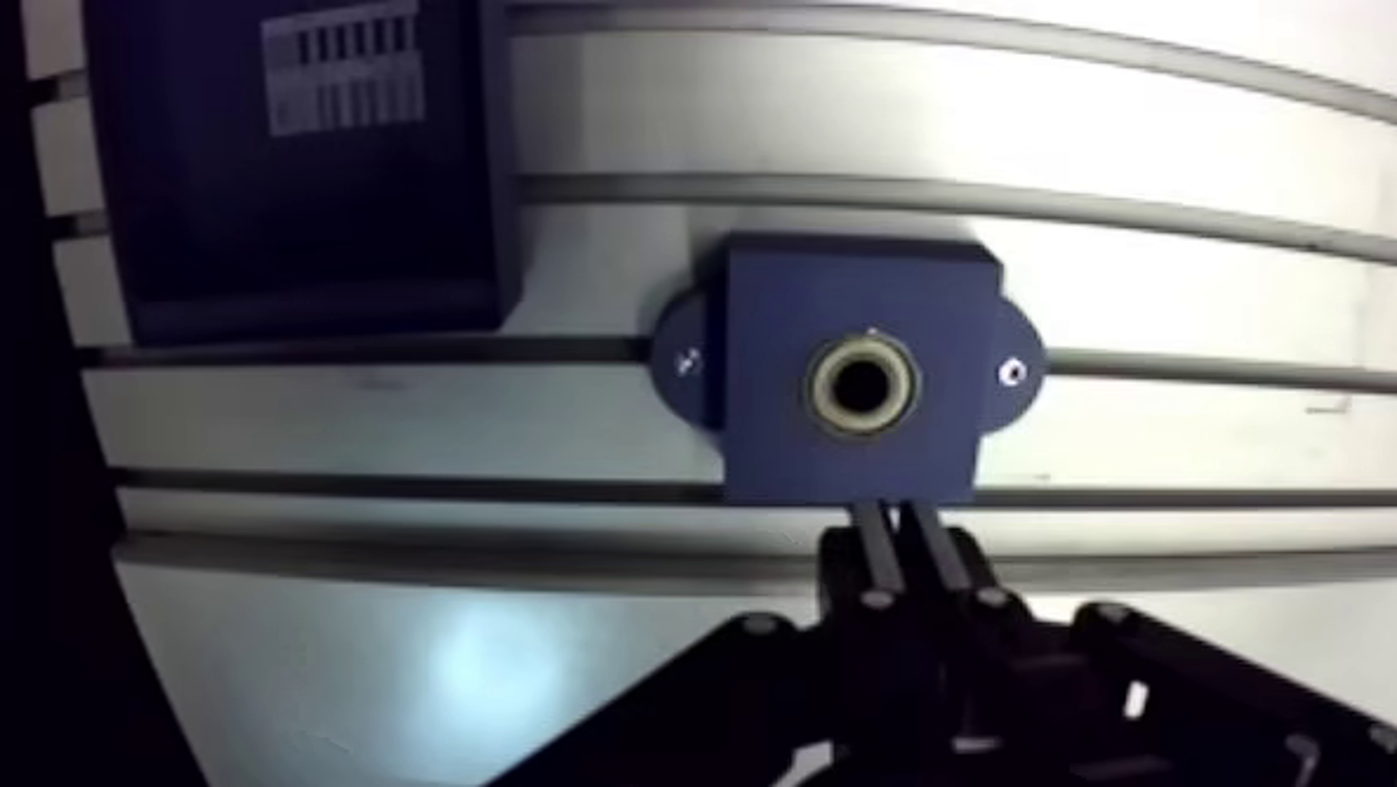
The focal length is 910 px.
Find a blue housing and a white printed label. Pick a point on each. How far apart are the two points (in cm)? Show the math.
Blue housing: pixel (755, 378), depth ≈ 24.9 cm
White printed label: pixel (342, 41), depth ≈ 21.8 cm
Offset in the image plane ≈ 15.0 cm
Depth offset = 24.9 - 21.8 = 3.1 cm
Distance = √(offset in the image plane² + depth offset²) = √(15.0² + 3.1²) = 15.3 cm
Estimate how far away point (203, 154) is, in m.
0.230
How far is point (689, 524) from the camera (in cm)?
30.0
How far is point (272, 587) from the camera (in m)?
0.298
